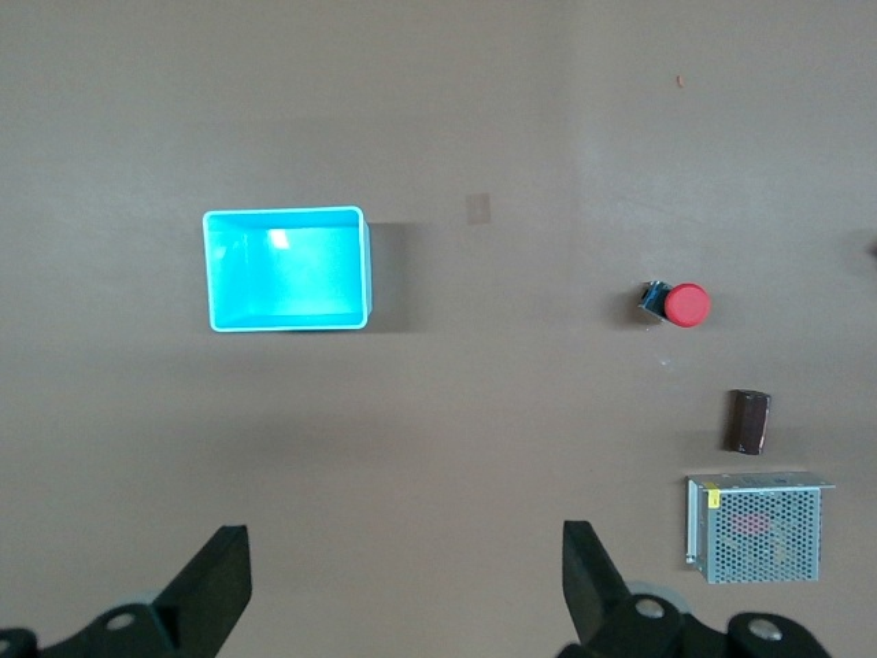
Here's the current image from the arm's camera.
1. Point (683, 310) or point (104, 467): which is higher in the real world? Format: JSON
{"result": "point (683, 310)"}
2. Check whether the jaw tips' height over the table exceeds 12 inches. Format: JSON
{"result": true}
